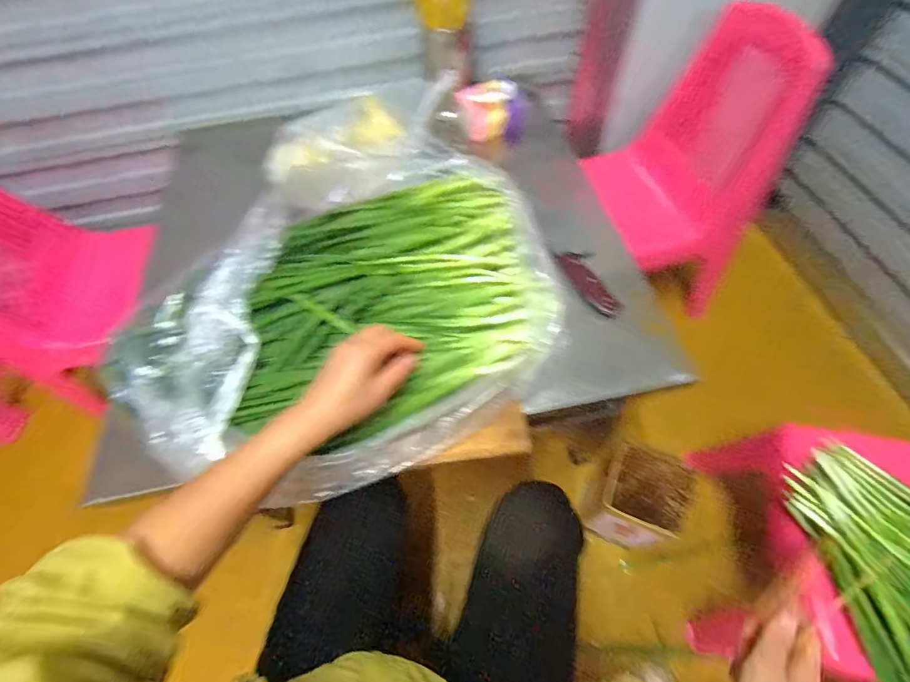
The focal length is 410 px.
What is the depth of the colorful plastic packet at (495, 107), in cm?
78.6
